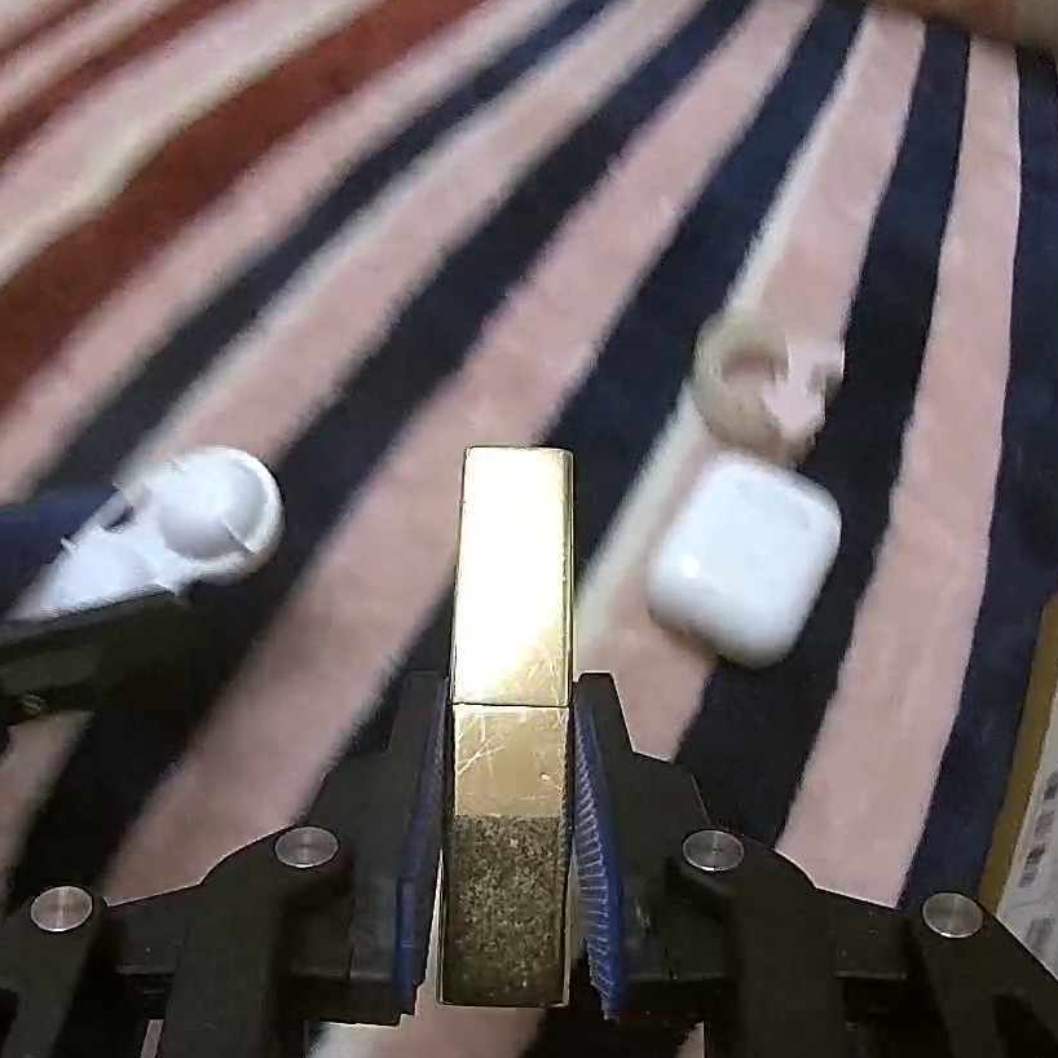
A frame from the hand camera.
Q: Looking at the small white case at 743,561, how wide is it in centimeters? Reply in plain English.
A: Just about 4.2 centimetres.
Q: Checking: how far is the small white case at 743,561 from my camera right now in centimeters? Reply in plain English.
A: Approximately 19.4 centimetres.
